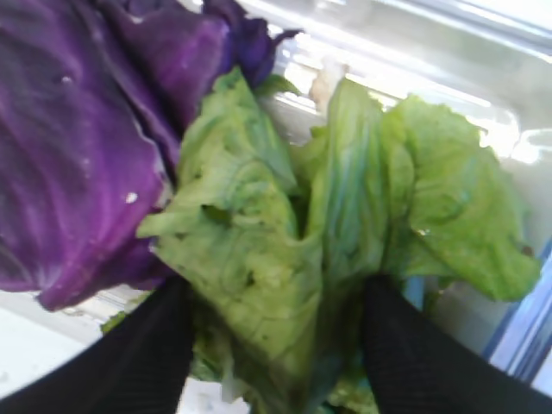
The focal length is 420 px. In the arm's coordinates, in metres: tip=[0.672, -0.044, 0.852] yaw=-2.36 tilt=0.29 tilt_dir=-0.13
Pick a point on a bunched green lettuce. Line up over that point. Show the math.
Bunched green lettuce: pixel (285, 250)
Where the gripper would land: (277, 310)
Error right in the picture ≈ 0.005 m
Error up in the picture ≈ 0.023 m
Picture right, in the arm's axes = (cos(yaw), sin(yaw)) = (cos(-2.36), sin(-2.36)) = (-0.710, -0.704)
Picture up, in the arm's axes = (-sin(yaw), cos(yaw)) = (0.704, -0.710)
Move = error right · picture right + error up · picture up = 0.005 · (-0.710, -0.704) + 0.023 · (0.704, -0.710) = (0.013, -0.020) m
Goal = tip + move = (0.672, -0.044) + (0.013, -0.020) = (0.685, -0.064) m
Distance to move = √(0.013² + (-0.020)²) = 0.024 m
Lined up before the move (within 0.02 m)? 0.024 ≥ 0.02, so no
